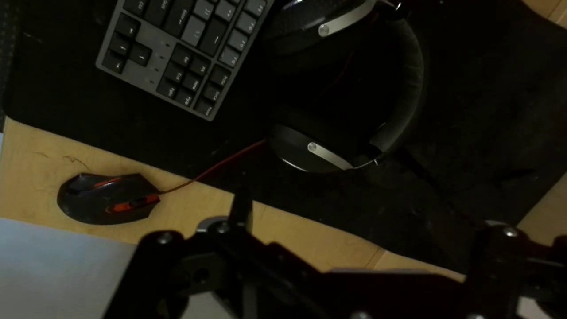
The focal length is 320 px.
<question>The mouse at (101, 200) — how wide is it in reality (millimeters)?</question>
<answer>62 millimeters</answer>
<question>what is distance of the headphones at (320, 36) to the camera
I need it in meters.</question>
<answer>Looks like 0.282 meters.</answer>
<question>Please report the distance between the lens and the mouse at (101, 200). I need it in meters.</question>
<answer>I'd estimate 0.388 meters.</answer>
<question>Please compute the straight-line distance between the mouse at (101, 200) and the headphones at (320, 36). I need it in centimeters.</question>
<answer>Looks like 31.2 centimeters.</answer>
